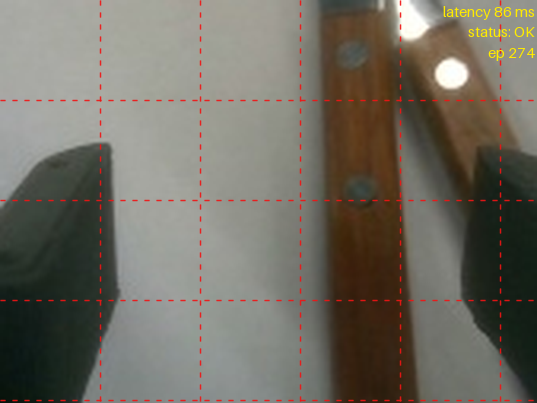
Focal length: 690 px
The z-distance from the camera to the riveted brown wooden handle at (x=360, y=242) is 139mm.
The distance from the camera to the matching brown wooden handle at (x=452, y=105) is 142mm.
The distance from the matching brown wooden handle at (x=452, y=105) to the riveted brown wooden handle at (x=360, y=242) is 34mm.
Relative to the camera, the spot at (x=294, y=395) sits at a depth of 143mm.
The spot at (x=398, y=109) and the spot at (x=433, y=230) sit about 26mm from each other.
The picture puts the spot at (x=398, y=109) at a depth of 149mm.
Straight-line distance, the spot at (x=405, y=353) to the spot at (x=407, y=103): 52mm.
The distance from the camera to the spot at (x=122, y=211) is 148mm.
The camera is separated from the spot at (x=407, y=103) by 149mm.
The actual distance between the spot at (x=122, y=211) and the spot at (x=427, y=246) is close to 64mm.
